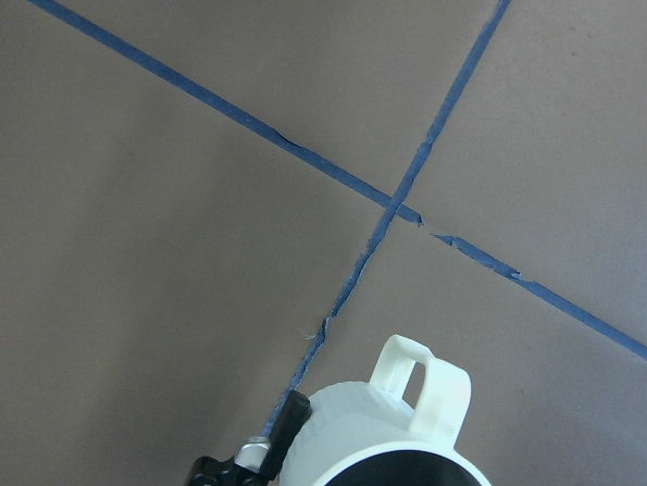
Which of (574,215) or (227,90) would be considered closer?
(227,90)

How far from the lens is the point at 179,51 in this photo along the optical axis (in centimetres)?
38.8

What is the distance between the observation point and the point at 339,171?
16.01 inches

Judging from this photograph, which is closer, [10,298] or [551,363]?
[10,298]

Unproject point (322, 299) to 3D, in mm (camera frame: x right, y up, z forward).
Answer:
(-1, -46, 411)

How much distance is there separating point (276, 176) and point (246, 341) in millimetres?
134

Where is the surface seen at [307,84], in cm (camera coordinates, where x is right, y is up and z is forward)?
(-1.3, 12.5, 40.0)

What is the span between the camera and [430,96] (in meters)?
0.412

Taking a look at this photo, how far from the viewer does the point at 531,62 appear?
0.419m

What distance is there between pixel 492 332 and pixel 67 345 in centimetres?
34.2

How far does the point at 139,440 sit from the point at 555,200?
395 millimetres

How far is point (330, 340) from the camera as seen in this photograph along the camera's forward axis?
1.356 ft

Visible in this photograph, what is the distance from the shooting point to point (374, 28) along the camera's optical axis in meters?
0.403

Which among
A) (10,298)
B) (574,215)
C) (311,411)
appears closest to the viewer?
(311,411)

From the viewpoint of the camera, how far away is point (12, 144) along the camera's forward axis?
0.378m

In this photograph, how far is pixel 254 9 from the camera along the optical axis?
39.2 cm

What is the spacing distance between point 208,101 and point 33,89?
12.7 centimetres

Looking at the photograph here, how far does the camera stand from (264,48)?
1.295ft

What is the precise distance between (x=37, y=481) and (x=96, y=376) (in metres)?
0.094

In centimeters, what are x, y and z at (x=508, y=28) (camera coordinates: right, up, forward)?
(15.2, 17.6, 41.6)

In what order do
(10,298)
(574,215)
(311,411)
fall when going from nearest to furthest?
(311,411)
(10,298)
(574,215)

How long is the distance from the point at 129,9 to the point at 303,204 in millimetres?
195

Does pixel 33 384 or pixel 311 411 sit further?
pixel 33 384
